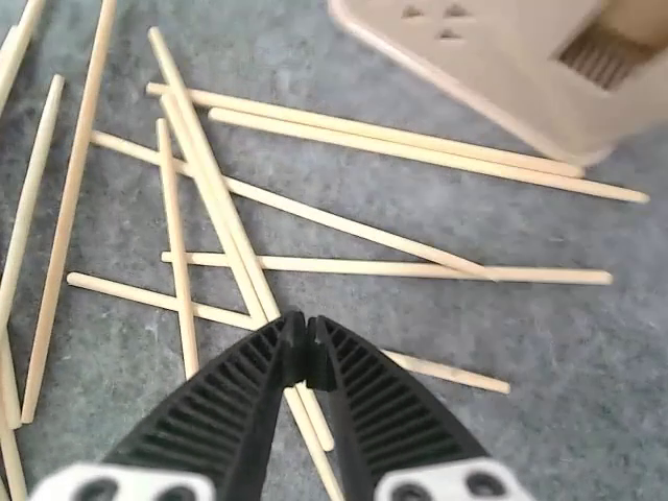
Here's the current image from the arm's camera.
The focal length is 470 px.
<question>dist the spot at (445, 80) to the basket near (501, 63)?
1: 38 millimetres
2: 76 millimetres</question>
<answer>1</answer>
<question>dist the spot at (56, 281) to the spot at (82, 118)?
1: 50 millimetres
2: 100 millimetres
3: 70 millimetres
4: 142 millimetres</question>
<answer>3</answer>
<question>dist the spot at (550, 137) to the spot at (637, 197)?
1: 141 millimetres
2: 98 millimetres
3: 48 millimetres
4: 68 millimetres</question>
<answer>3</answer>
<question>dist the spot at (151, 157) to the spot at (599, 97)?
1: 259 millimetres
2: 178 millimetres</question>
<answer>2</answer>
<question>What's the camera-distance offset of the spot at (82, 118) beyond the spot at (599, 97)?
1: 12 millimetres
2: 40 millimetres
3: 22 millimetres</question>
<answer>2</answer>
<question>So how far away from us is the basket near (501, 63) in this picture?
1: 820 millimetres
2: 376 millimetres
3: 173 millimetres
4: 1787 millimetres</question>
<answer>3</answer>
